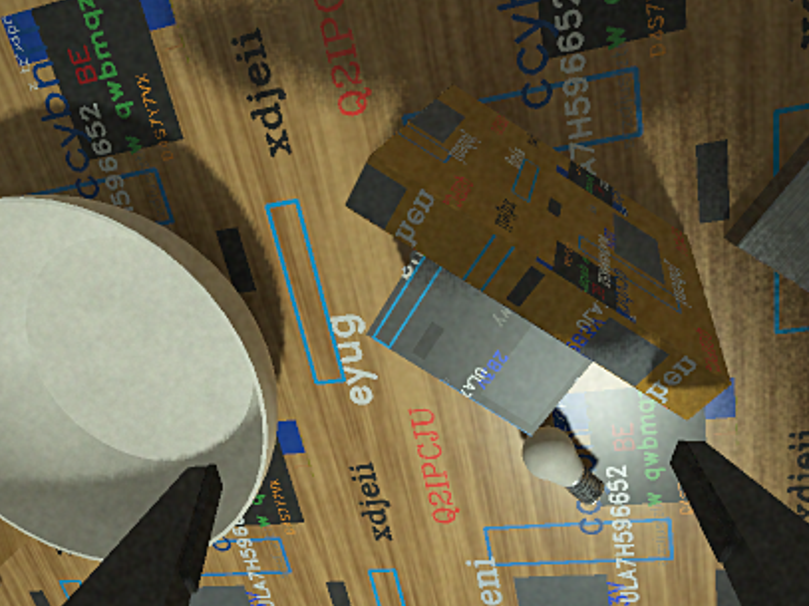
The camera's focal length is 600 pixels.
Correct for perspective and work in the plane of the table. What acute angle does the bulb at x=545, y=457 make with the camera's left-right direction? 42°
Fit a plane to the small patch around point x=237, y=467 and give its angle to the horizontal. 52°
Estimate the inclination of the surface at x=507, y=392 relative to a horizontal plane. 0°
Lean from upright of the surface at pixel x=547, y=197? 11°
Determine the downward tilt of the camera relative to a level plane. 68°
